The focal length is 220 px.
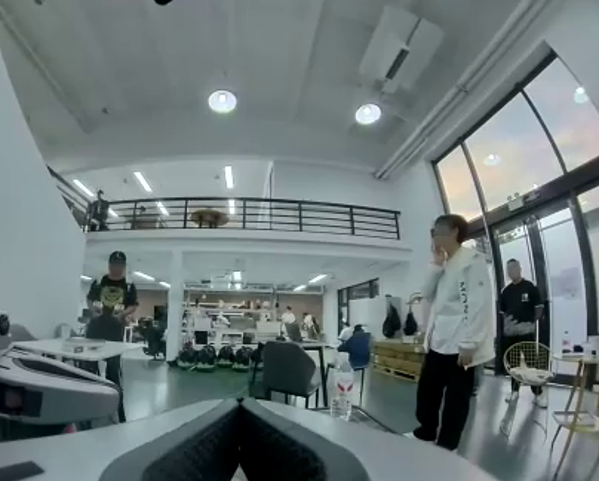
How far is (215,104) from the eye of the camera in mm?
3827

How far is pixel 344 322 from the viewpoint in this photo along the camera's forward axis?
7.512 meters

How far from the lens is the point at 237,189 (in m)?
7.134

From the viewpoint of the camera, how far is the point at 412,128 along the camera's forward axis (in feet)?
16.689

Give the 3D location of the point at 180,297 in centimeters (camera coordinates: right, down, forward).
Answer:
(-224.2, 103.9, 374.4)

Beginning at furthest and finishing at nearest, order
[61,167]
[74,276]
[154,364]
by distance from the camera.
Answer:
[61,167] → [154,364] → [74,276]

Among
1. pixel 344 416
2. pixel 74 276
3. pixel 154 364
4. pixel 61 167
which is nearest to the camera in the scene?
pixel 344 416

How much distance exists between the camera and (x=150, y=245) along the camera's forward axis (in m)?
3.867

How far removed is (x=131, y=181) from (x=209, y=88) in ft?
12.848

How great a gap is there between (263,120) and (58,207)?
4.795 metres

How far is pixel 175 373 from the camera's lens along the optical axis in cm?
282.7

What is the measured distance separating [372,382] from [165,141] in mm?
6529

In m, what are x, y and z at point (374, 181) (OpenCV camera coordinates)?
(2.009, -1.576, 6.218)

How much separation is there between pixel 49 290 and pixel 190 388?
2.175 meters

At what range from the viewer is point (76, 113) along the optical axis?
3.564 m

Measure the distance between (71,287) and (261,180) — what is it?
575.8 cm

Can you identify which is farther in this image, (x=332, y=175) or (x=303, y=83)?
(x=332, y=175)

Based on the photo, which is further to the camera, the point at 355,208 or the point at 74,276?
the point at 355,208

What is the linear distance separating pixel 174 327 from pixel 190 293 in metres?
1.065

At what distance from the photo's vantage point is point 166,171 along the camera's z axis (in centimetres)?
583.0

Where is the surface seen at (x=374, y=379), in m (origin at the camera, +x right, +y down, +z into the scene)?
(1.342, 2.179, 3.295)

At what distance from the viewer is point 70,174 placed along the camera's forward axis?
4.083m
